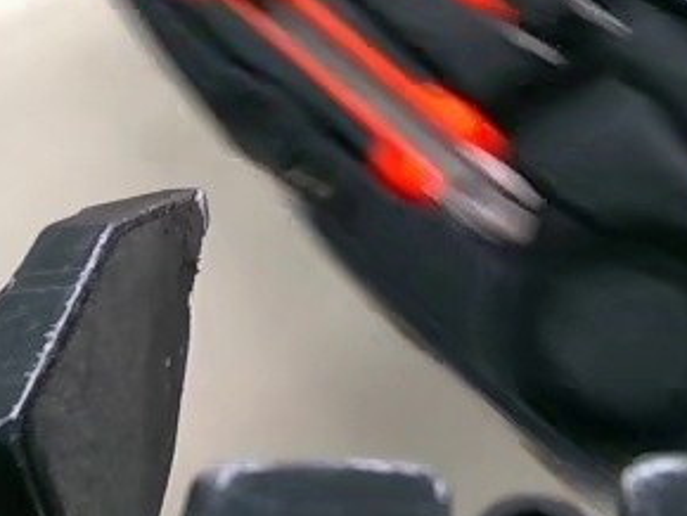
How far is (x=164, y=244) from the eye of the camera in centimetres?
9.3

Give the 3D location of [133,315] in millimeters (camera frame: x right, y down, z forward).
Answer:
(-17, 5, 81)

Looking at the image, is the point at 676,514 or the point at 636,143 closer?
the point at 676,514

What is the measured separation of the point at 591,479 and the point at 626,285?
4.5 centimetres

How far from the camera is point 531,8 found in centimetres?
23.9

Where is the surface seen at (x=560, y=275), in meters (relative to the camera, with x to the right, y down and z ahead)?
(0.048, 0.004, 0.205)

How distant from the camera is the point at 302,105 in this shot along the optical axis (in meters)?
0.246

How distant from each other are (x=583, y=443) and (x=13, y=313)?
0.443 ft

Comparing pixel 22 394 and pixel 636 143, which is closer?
pixel 22 394

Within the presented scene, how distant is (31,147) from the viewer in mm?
270

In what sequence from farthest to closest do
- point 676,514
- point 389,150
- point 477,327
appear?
point 389,150, point 477,327, point 676,514

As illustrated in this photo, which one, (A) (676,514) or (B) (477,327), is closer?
(A) (676,514)

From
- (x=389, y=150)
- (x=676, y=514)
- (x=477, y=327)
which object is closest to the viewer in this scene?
(x=676, y=514)

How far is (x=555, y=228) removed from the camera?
21.2cm

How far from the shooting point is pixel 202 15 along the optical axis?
0.873ft

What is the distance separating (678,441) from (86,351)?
0.142 m

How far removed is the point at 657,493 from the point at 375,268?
0.498 ft

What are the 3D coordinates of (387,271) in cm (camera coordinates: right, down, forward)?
(1.0, 0.3, 20.3)

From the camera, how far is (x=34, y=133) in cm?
27.3

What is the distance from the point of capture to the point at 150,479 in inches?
3.31

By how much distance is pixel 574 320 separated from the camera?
0.652 feet

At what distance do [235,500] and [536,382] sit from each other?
141 mm

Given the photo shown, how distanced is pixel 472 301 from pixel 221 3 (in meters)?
0.122
